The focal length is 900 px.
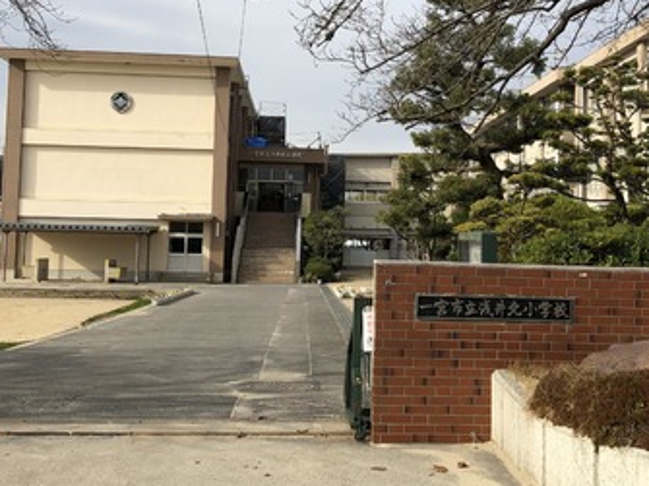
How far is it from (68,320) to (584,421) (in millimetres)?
20409

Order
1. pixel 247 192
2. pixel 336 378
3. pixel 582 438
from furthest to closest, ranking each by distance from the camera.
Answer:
1. pixel 247 192
2. pixel 336 378
3. pixel 582 438

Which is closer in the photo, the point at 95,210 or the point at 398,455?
the point at 398,455

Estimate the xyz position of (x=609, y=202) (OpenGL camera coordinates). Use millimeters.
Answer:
(7781, 1103, -24107)

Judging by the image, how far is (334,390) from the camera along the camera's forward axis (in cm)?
1113

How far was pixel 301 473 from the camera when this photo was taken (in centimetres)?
687

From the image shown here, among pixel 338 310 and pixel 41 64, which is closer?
pixel 338 310

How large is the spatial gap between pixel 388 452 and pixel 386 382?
1.89 ft

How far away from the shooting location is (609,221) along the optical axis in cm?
1812

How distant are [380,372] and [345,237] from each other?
142ft

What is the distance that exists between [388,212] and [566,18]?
24.5 metres

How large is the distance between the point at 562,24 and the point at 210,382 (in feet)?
21.0

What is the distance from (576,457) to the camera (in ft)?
19.5

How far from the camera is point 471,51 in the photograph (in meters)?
9.11

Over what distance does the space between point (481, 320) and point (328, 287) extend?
106ft

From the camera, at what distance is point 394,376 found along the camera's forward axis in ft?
25.3

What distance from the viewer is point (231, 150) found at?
49.5 m

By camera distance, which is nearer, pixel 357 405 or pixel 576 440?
pixel 576 440

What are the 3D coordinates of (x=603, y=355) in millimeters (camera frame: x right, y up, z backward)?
(2204, -887, -7051)

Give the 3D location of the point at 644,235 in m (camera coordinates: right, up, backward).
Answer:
(3.57, 0.08, -9.86)

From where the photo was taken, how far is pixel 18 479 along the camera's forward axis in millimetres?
6680

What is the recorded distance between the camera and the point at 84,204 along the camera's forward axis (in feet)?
149

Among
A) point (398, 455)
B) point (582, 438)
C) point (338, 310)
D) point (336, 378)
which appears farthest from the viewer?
point (338, 310)
